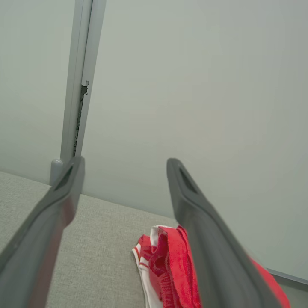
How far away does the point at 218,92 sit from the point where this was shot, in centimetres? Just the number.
52.6
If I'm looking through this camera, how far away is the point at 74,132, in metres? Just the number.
0.578
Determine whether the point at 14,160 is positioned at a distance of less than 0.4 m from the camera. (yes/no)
No.
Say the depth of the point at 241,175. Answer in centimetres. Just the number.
63.3
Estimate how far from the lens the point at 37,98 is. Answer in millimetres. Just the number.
528
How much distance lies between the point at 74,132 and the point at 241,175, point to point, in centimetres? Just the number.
49.2
